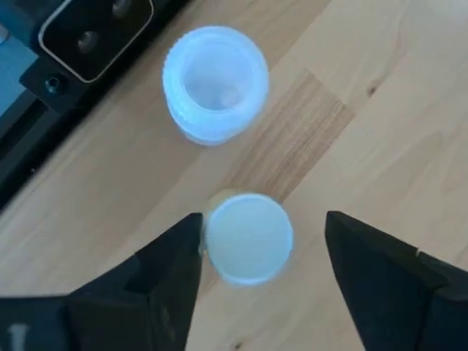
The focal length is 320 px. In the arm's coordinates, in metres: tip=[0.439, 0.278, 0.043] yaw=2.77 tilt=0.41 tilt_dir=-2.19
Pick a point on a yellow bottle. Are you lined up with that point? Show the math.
Yellow bottle: at (250, 239)
Going straight down, the gripper lands at: (268, 229)
Offset right in the picture: about -0.009 m
Offset up in the picture: about 0.000 m
Picture right, in the arm's axes = (cos(yaw), sin(yaw)) = (cos(2.77), sin(2.77)) = (-0.932, 0.363)
Picture up, in the arm's axes = (-sin(yaw), cos(yaw)) = (-0.363, -0.932)
Move = offset right * picture right + offset up * picture up = -0.009 * (-0.932, 0.363) + 0.000 * (-0.363, -0.932) = (0.008, -0.003) m
Target = tip + move = (0.439, 0.278) + (0.008, -0.003) = (0.447, 0.275) m
Length of the move = sqrt(0.008^2 + (-0.003)^2) = 0.009 m
Lined up (within 0.02 m)? 0.009 < 0.02, so yes
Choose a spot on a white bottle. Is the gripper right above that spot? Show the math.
White bottle: at (214, 83)
Going straight down, the gripper lands at: (268, 229)
Offset right in the picture: about -0.019 m
Offset up in the picture: about 0.044 m
Picture right, in the arm's axes = (cos(yaw), sin(yaw)) = (cos(2.77), sin(2.77)) = (-0.932, 0.363)
Picture up, in the arm's axes = (-sin(yaw), cos(yaw)) = (-0.363, -0.932)
Move = offset right * picture right + offset up * picture up = -0.019 * (-0.932, 0.363) + 0.044 * (-0.363, -0.932) = (0.002, -0.048) m
Target = tip + move = (0.439, 0.278) + (0.002, -0.048) = (0.441, 0.230) m
Length of the move = sqrt(0.002^2 + (-0.048)^2) = 0.048 m
Lined up (within 0.02 m)? 0.048 >= 0.02, so no
